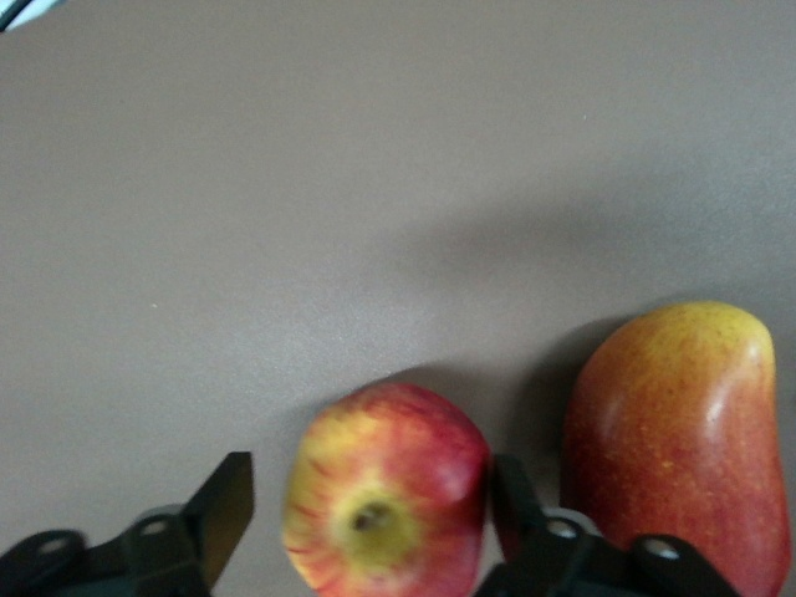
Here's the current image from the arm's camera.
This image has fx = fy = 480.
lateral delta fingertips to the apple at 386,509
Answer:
Right by 0.2 inches
